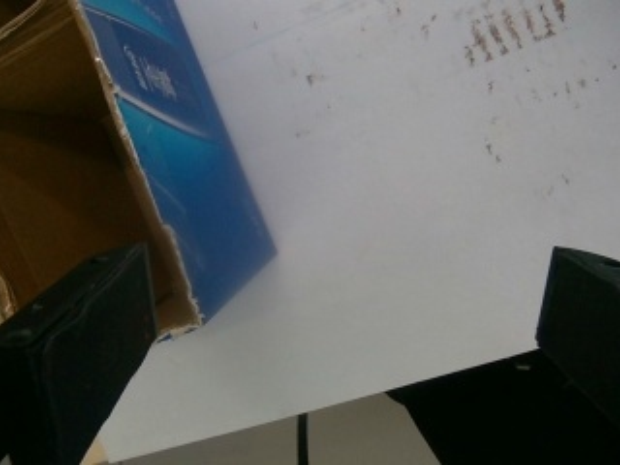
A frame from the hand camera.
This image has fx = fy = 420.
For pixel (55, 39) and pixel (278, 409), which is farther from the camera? pixel (278, 409)
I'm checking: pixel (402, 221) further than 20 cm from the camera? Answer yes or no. yes
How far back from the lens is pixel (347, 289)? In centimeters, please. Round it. 34 cm
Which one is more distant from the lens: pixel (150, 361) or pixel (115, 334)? pixel (150, 361)
